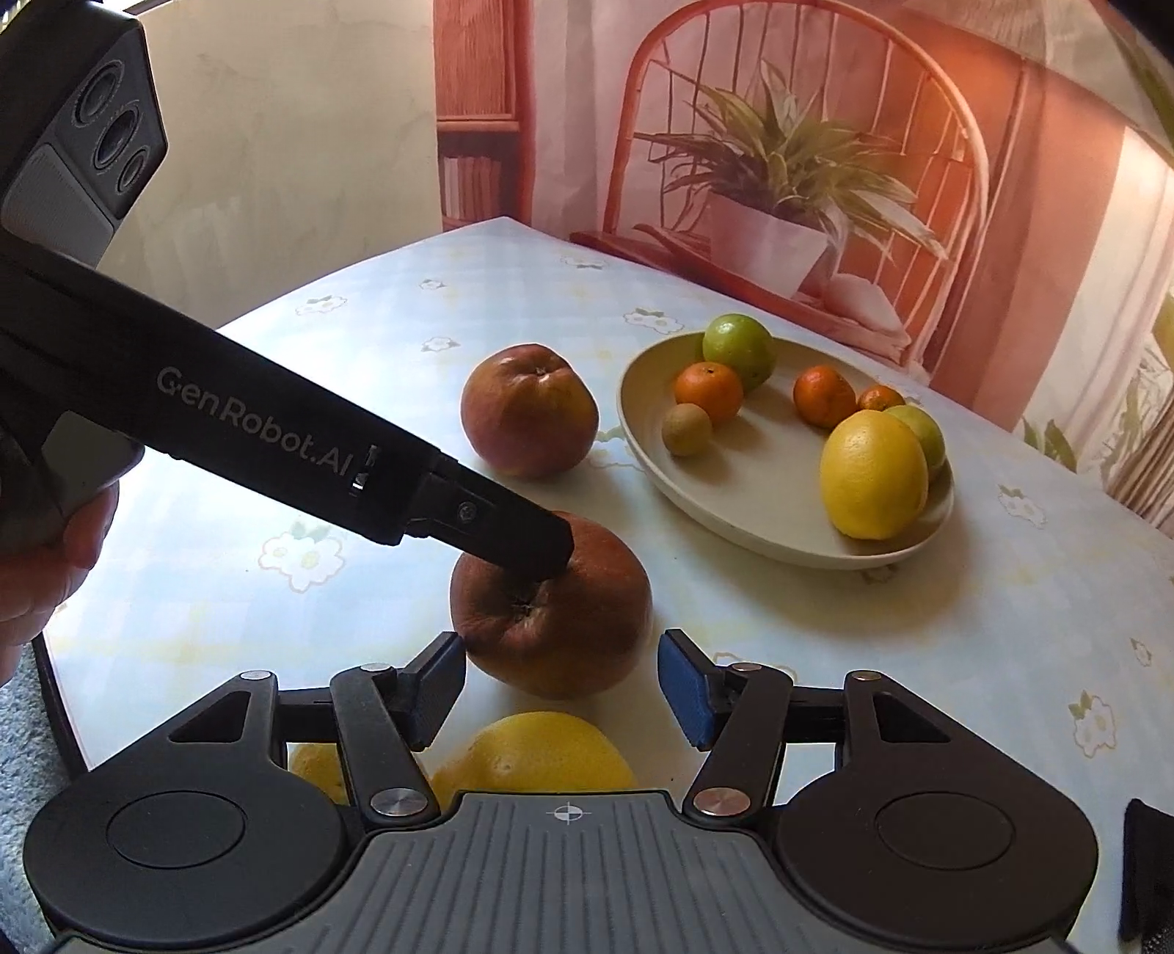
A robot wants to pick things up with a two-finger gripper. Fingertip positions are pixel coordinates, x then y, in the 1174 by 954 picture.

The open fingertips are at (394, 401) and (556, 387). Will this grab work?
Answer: No

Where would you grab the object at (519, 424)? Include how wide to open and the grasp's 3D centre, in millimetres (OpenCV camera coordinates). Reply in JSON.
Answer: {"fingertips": [[452, 405], [605, 445]], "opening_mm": 80, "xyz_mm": [-17, -43, 259]}

